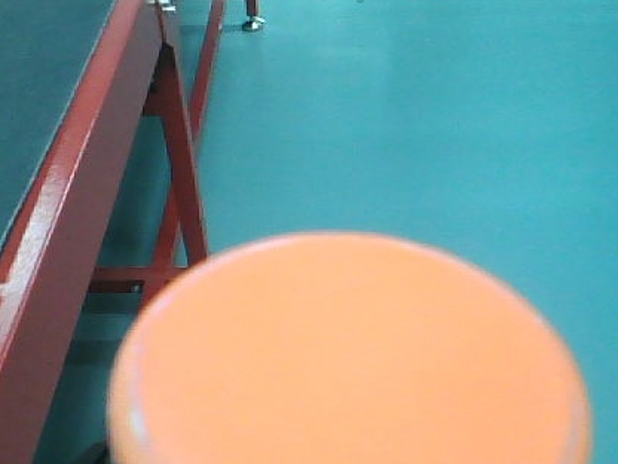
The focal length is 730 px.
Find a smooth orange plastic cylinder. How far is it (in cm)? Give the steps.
Pixel: (349, 421)
Opposite edges: (112, 449), (589, 449)
Apparent size = 589 - 112 = 477 px
Actual size ~ 5.0 cm
Depth = focal length * actual size / apparent size = 730 * 5.0 / 477 = 7.7 cm
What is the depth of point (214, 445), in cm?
7.4
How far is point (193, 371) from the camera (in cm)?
8.1
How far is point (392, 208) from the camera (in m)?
1.837
